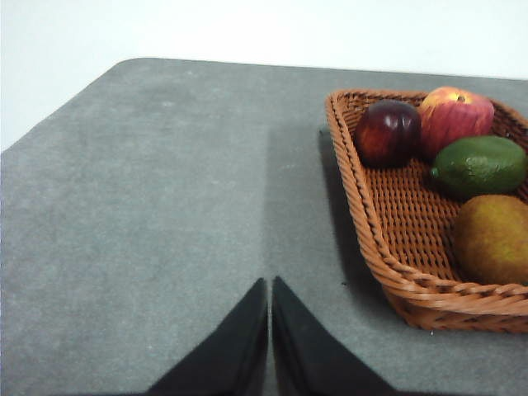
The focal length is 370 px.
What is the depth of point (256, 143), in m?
0.431
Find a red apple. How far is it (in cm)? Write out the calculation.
Pixel: (454, 113)
Edge pixels: (422, 129), (488, 99)
Size in pixels = sqrt((488 - 422)^2 + (129 - 99)^2) = 72 px
True size: about 6.6 cm
Depth = focal length * true size / size in pixels = 370 * 6.6 / 72 = 33.9 cm
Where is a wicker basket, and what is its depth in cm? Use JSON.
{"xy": [404, 219], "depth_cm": 31.2}
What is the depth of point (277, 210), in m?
0.329
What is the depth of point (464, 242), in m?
0.251
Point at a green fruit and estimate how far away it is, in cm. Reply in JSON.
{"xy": [477, 165], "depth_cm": 30.9}
